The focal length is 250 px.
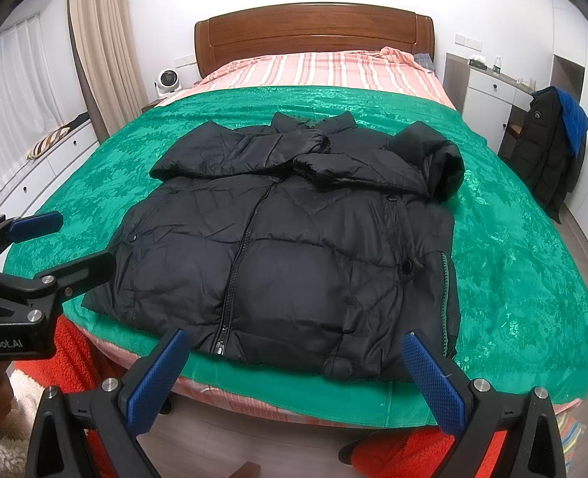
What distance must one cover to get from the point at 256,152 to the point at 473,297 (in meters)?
0.414

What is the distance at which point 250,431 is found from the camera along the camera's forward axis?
52.4cm

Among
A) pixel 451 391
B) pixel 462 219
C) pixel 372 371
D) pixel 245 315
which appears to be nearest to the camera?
pixel 451 391

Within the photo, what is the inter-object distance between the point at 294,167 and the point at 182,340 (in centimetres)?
32.8

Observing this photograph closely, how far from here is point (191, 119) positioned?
2.546 feet

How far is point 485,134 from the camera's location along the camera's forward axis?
1.300 meters

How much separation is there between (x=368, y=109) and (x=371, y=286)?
712mm

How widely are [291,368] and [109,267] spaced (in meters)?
0.175

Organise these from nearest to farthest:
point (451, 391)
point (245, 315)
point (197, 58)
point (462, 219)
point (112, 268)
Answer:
point (451, 391), point (112, 268), point (245, 315), point (462, 219), point (197, 58)

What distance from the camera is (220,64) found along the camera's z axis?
5.313ft

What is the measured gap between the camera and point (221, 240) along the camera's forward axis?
273 mm

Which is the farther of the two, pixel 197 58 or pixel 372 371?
pixel 197 58

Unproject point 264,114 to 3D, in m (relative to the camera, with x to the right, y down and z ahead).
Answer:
(-0.092, -0.391, 0.714)

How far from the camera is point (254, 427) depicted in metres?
0.533

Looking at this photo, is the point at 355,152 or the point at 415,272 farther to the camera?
the point at 355,152

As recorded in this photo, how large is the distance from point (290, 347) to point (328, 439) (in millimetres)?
534

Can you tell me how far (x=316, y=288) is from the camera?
0.720 feet

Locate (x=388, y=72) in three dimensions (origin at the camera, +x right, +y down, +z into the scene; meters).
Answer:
(0.596, -1.071, 1.250)

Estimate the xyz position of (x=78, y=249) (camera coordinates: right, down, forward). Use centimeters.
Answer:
(-42.6, 1.3, 35.9)

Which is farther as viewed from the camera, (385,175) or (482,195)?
(482,195)

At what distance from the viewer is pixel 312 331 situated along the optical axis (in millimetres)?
202

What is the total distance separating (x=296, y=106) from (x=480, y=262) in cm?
70.0

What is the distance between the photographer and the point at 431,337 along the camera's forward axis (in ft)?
0.565
